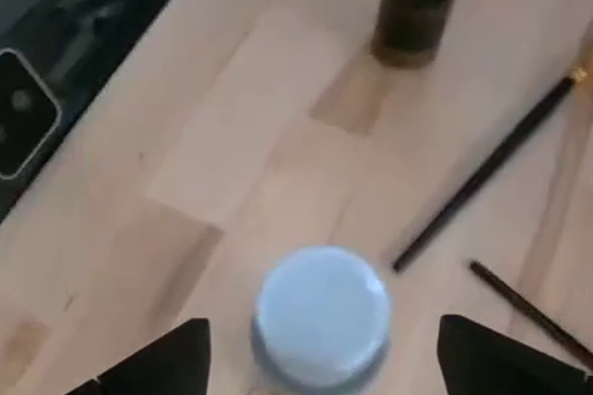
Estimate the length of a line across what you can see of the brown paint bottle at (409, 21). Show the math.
Actual size ≈ 3.1 cm
Edge pixels: (378, 14), (443, 29)
Apparent size = √((443 - 378)² + (29 - 14)²) = 67 px
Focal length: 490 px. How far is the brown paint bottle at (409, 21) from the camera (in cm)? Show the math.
Depth = focal length · actual size / apparent size = 490 · 3.1 / 67 = 22.7 cm
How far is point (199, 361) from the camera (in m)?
0.094
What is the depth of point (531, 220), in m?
0.209
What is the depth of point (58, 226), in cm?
21.3
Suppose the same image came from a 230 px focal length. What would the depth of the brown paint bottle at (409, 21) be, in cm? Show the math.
Depth = focal length · actual size / apparent size = 230 · 3.1 / 67 = 10.6 cm
